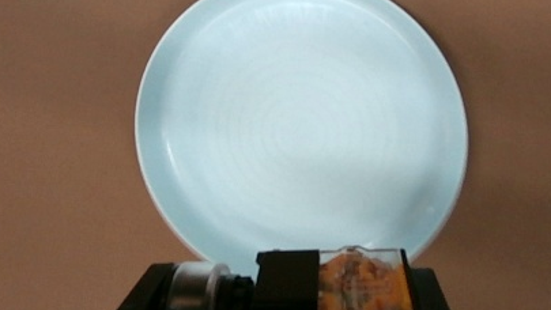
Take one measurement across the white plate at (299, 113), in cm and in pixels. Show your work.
Physical size ≈ 18.3 cm
Edges: (136, 136), (462, 101)
Size in pixels = √((462 − 136)² + (136 − 101)²) = 328 px
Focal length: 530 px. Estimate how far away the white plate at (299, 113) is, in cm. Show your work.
Depth = focal length × physical size / size in pixels = 530 × 18.3 / 328 = 29.6 cm
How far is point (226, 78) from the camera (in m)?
0.30
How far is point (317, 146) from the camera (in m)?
0.31
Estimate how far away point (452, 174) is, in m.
0.29
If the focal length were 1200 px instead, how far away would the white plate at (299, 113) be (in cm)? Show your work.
Depth = focal length × physical size / size in pixels = 1200 × 18.3 / 328 = 67.0 cm
